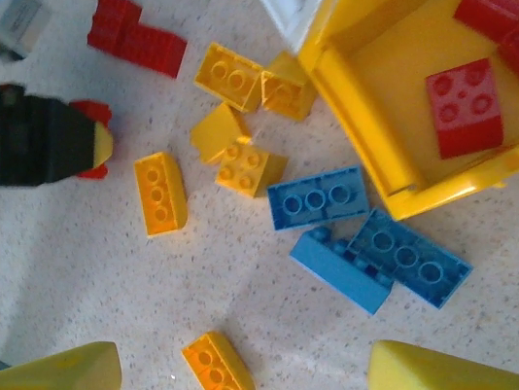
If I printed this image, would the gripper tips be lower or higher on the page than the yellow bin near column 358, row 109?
In the image, the gripper tips appear lower than the yellow bin near column 358, row 109.
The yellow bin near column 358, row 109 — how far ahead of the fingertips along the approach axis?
0.154m from the fingertips.
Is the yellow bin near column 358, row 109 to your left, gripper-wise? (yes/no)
No
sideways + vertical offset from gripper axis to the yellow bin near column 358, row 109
Move 0.067m right and 0.032m up.
